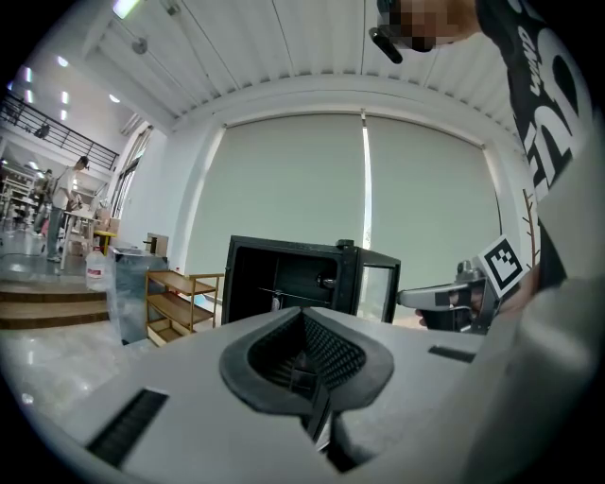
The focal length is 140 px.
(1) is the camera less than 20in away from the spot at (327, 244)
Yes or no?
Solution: No.
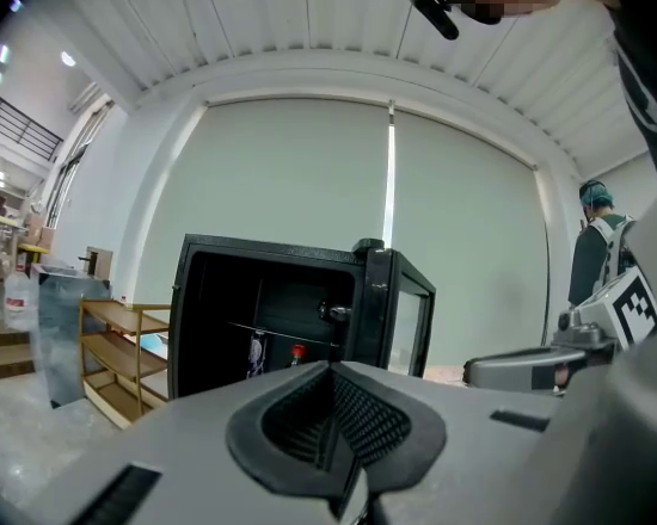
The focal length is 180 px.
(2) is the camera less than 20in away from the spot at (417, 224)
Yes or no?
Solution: No.
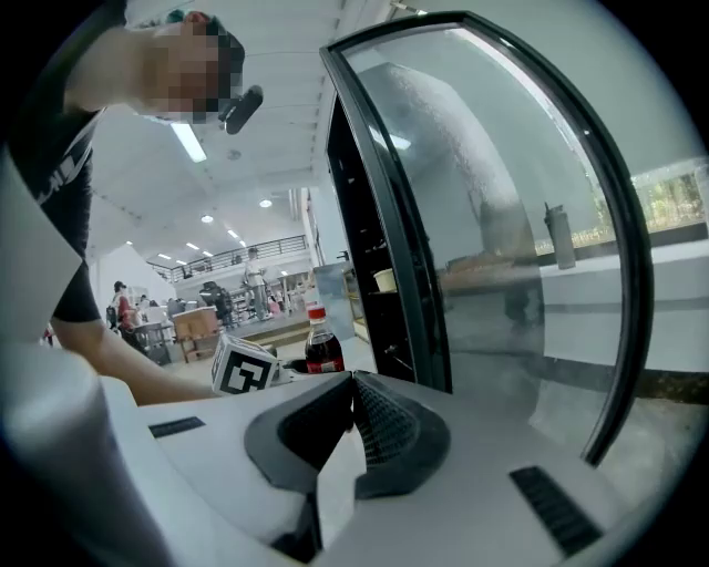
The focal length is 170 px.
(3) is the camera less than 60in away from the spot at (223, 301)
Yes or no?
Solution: No.
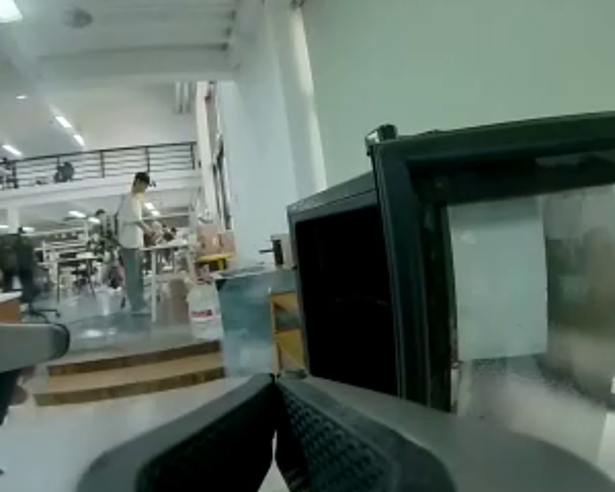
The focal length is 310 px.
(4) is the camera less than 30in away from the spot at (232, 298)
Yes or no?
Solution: No.
